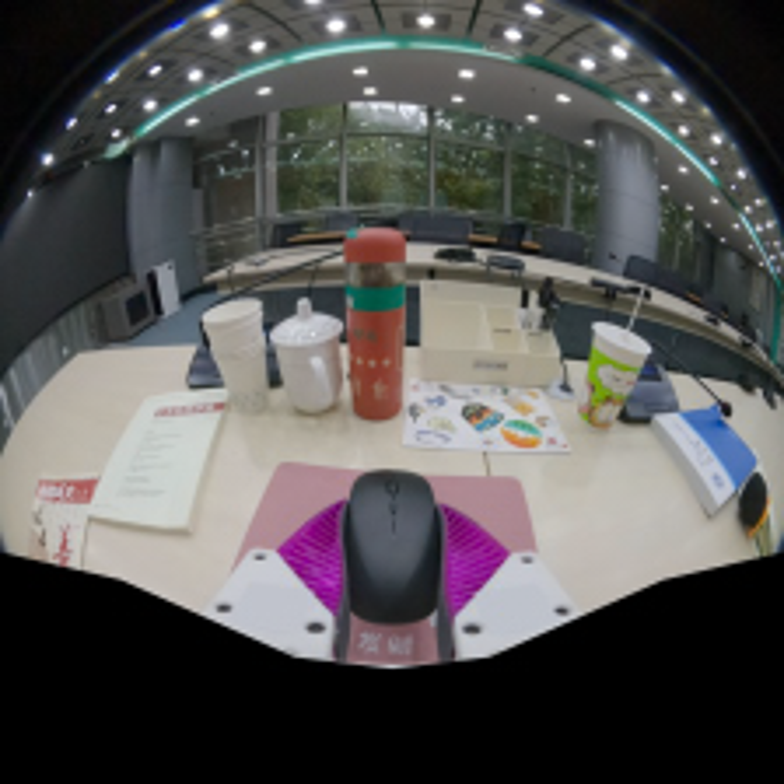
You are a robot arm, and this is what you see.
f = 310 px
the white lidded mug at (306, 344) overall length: 13.9 centimeters.
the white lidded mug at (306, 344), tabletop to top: 12.0 centimeters.
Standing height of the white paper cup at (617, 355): 13.5 centimeters.
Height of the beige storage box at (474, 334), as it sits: 11.2 centimeters.
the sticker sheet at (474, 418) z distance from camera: 38.7 centimeters.
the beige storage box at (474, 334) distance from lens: 46.3 centimeters.
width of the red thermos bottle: 5.7 centimeters.
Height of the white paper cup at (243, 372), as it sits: 8.5 centimeters.
